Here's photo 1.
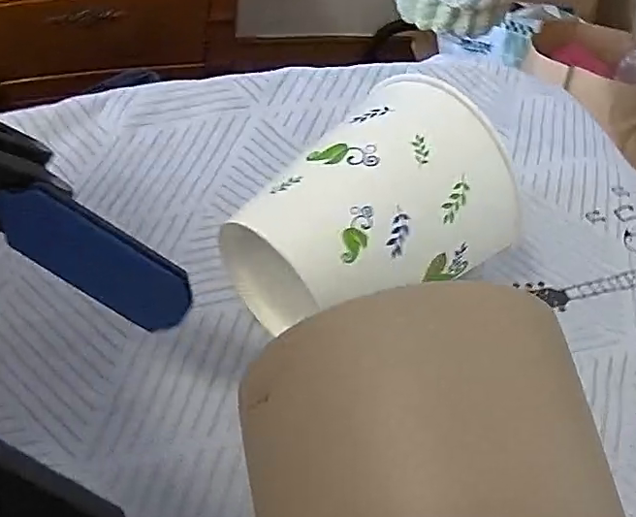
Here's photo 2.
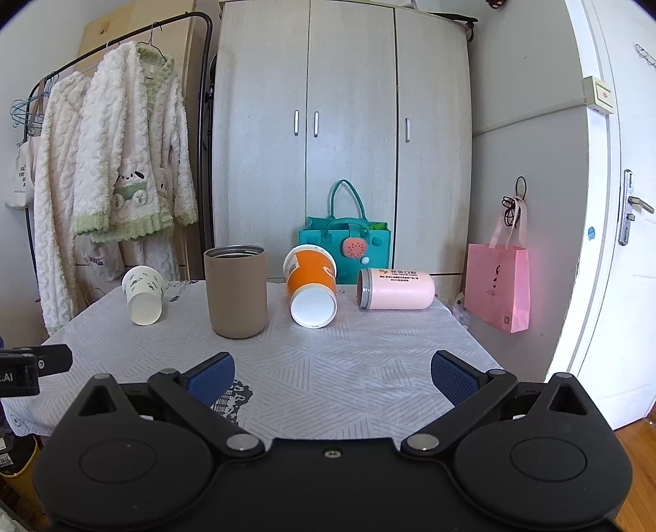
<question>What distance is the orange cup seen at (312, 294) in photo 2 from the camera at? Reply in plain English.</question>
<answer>The orange cup seen at (312, 294) in photo 2 sits 37.5 cm from the camera.</answer>
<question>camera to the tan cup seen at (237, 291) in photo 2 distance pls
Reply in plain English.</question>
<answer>The range from the camera to the tan cup seen at (237, 291) in photo 2 is 33.0 cm.</answer>
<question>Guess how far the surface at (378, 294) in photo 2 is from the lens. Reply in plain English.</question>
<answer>The distance between the camera and the surface at (378, 294) in photo 2 comes out to 42.7 cm.</answer>
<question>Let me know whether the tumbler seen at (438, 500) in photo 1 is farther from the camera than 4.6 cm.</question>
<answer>yes</answer>
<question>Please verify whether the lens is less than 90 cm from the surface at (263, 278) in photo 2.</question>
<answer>yes</answer>
